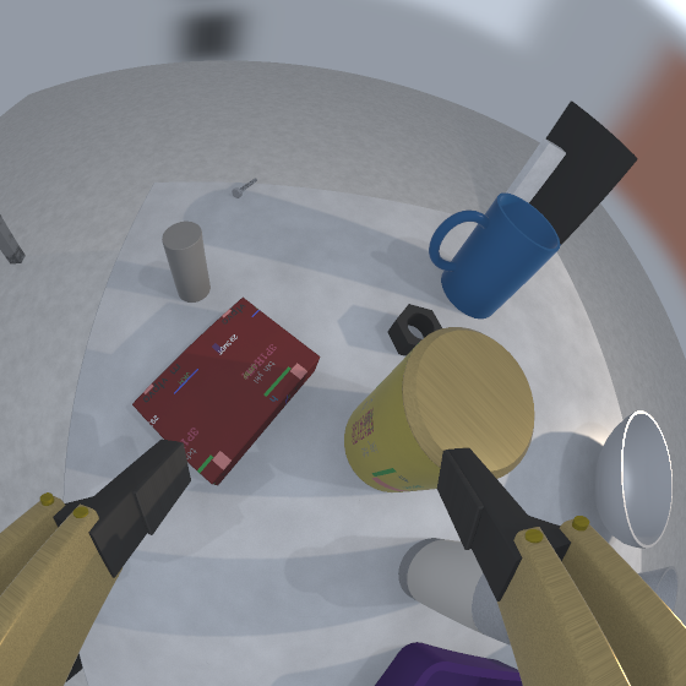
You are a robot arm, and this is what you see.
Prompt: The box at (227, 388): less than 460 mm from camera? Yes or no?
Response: yes

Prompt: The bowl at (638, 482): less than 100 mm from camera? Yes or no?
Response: no

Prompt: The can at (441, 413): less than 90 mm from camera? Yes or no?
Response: no

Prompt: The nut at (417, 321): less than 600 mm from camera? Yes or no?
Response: yes

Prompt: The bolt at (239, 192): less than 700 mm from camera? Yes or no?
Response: yes

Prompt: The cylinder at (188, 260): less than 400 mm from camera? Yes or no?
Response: yes

